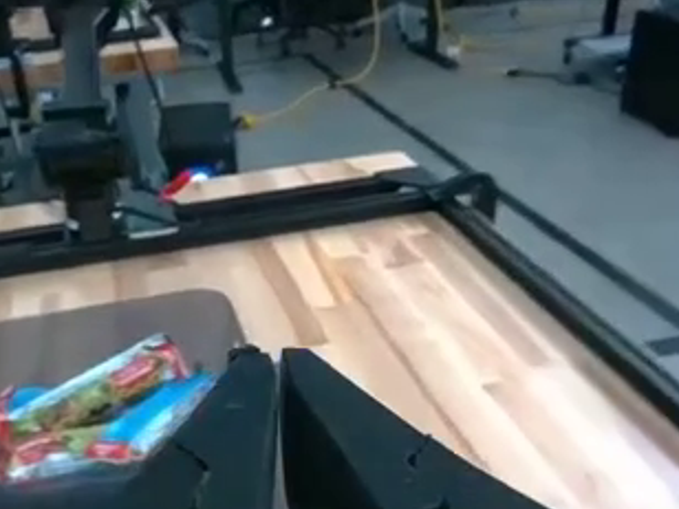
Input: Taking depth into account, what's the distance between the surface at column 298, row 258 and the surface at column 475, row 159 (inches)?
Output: 105.1 inches
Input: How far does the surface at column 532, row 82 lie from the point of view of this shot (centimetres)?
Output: 436.7 centimetres
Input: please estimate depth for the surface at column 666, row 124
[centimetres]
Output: 351.5 centimetres
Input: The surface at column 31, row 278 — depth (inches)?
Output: 26.7 inches
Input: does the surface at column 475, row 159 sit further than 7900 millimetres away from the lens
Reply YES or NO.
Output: NO
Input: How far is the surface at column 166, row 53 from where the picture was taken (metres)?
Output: 1.639 metres
